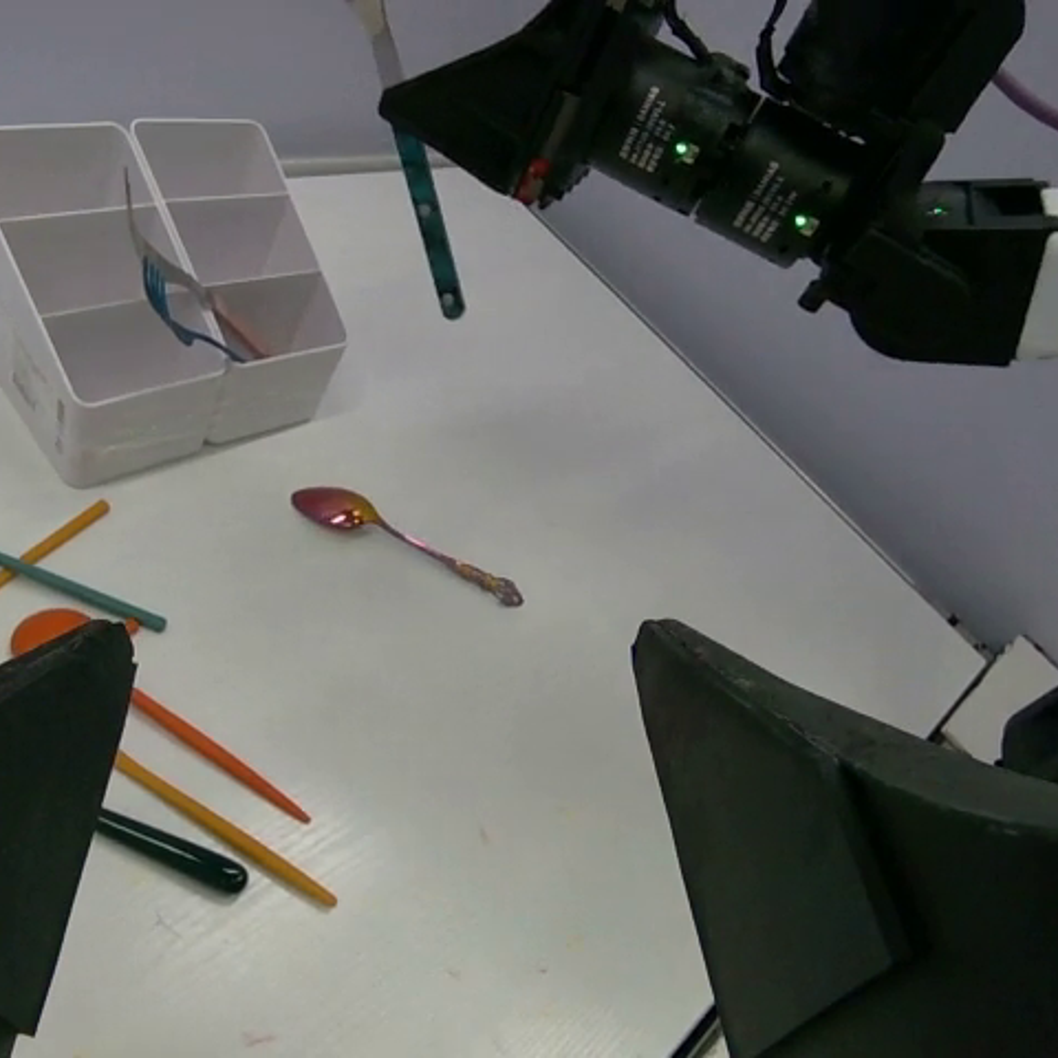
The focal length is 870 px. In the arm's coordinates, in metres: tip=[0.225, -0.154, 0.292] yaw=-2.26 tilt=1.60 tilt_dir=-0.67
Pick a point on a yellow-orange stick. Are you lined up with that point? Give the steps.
Yellow-orange stick: at (95, 512)
Spot straight below the gripper: (159, 1010)
Error right in the picture ~ -0.082 m
Error up in the picture ~ 0.243 m
Picture right, in the arm's axes = (cos(yaw), sin(yaw)) = (cos(-2.26), sin(-2.26)) = (-0.636, -0.772)
Picture up, in the arm's axes = (-sin(yaw), cos(yaw)) = (0.772, -0.636)
Move = error right * picture right + error up * picture up = -0.082 * (-0.636, -0.772) + 0.243 * (0.772, -0.636) = (0.240, -0.091) m
New position = tip + move = (0.225, -0.154) + (0.240, -0.091) = (0.465, -0.245) m
Distance to move = sqrt(0.240**2 + (-0.091)**2) = 0.257 m
Lined up (within 0.02 m)? 0.257 >= 0.02, so no
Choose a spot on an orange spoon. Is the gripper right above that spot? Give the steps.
Orange spoon: at (199, 743)
Spot straight below the gripper: (159, 1010)
Error right in the picture ~ -0.004 m
Error up in the picture ~ 0.118 m
Picture right, in the arm's axes = (cos(yaw), sin(yaw)) = (cos(-2.26), sin(-2.26)) = (-0.636, -0.772)
Picture up, in the arm's axes = (-sin(yaw), cos(yaw)) = (0.772, -0.636)
Move = error right * picture right + error up * picture up = -0.004 * (-0.636, -0.772) + 0.118 * (0.772, -0.636) = (0.094, -0.072) m
New position = tip + move = (0.225, -0.154) + (0.094, -0.072) = (0.319, -0.226) m
Distance to move = sqrt(0.094**2 + (-0.072)**2) = 0.118 m
Lined up (within 0.02 m)? 0.118 >= 0.02, so no
